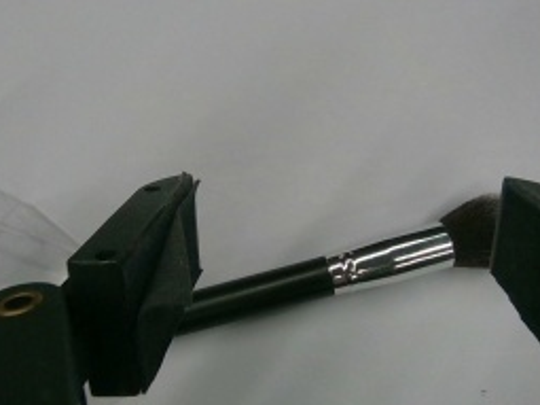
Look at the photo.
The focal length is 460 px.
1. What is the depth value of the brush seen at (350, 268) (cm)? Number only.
18.5
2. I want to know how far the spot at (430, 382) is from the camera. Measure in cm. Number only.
18.6
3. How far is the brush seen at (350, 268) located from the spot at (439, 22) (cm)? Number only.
14.6
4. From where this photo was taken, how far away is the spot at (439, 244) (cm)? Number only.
18.3
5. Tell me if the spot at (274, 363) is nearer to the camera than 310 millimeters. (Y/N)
Y
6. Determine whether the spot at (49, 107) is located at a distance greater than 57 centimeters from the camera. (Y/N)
N
